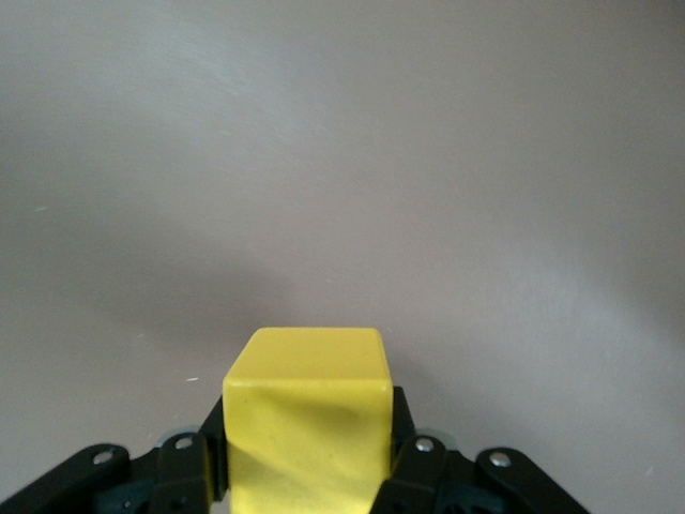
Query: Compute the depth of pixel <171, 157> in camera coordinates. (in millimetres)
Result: 230
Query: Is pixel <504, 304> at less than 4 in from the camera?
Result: No.
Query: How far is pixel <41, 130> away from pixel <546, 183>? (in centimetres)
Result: 29
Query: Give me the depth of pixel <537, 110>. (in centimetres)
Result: 23
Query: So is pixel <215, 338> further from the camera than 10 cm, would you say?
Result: Yes.
